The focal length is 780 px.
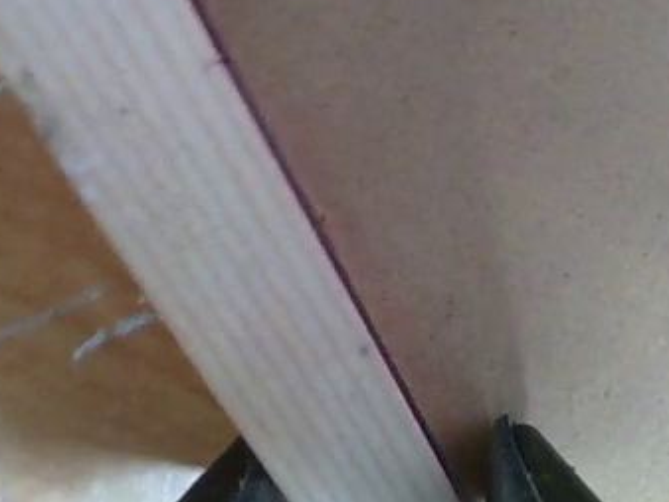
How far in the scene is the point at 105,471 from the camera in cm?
9.7

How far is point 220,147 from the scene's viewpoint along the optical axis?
2.82 inches

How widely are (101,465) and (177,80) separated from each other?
51 mm

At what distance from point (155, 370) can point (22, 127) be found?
0.032 metres

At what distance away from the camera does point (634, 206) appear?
9.4 centimetres

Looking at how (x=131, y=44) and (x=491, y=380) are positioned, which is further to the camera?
(x=491, y=380)

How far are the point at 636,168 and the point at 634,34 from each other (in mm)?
16

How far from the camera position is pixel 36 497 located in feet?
0.315

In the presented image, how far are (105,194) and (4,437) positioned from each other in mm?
37

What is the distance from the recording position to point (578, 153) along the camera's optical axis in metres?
0.091

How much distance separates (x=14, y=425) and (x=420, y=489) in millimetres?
47

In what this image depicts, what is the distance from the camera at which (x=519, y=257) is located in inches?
3.68

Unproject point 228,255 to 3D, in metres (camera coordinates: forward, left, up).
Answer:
(0.075, 0.010, 0.000)

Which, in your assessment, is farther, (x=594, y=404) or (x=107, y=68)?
(x=594, y=404)

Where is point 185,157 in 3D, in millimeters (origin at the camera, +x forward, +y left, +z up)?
(71, 14, 9)

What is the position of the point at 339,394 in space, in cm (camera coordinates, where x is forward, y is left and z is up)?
(8.3, -0.1, -1.5)

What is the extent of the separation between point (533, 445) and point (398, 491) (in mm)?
16

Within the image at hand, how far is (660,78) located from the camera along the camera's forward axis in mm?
89

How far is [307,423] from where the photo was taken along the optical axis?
83mm

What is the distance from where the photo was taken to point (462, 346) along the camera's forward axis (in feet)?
0.315
